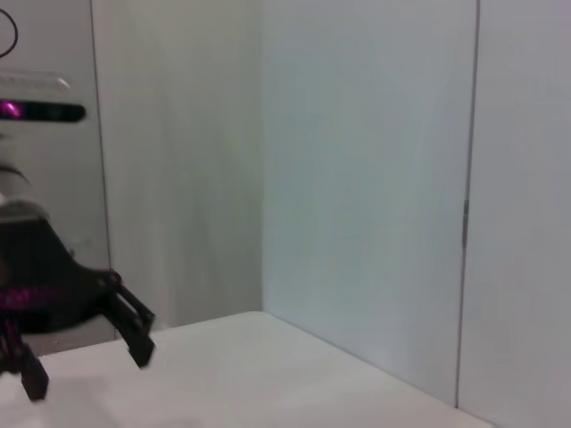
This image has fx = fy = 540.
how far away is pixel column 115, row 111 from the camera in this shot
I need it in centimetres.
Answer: Somewhere near 175.4 centimetres.
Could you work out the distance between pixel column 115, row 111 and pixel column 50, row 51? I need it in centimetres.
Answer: Estimated: 25.1 centimetres.
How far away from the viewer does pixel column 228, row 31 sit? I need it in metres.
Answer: Maybe 1.200 metres.
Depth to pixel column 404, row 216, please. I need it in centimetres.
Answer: Depth: 61.6 centimetres.
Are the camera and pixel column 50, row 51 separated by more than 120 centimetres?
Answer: yes
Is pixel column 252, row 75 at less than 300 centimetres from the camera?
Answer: yes
